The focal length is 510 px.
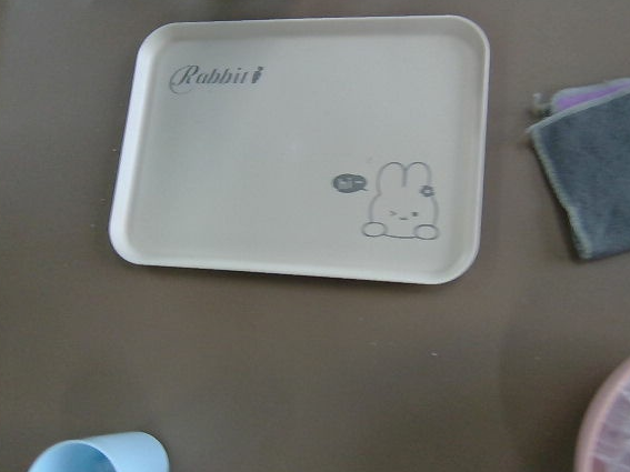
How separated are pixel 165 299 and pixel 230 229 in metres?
0.082

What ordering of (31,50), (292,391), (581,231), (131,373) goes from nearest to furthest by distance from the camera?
(581,231)
(292,391)
(131,373)
(31,50)

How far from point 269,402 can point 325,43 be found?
1.005 ft

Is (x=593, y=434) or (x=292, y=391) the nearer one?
(x=593, y=434)

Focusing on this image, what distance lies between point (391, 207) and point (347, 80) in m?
0.118

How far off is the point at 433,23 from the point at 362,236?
0.188 meters

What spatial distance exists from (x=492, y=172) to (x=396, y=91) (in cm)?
10.5

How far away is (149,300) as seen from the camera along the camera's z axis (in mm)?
442

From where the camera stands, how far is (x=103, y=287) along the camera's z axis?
452 millimetres

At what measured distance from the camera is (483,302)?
1.283 ft

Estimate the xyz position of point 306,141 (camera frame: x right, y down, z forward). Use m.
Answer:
(-0.008, -0.081, 0.438)

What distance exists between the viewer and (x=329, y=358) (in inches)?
15.98

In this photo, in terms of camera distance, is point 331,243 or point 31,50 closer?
point 331,243

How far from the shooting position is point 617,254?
0.379m

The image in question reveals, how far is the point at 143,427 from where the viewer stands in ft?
1.393

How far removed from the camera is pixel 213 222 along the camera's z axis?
442 millimetres

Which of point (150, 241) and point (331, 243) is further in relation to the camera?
point (150, 241)

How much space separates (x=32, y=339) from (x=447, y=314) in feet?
1.172

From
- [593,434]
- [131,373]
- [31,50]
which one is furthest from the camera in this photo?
[31,50]

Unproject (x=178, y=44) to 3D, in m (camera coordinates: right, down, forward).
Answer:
(-0.126, -0.177, 0.475)

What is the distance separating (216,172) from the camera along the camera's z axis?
0.449m

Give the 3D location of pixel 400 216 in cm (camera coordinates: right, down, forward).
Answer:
(6.9, -1.6, 41.2)

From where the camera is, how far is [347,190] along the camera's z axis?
42.4 centimetres
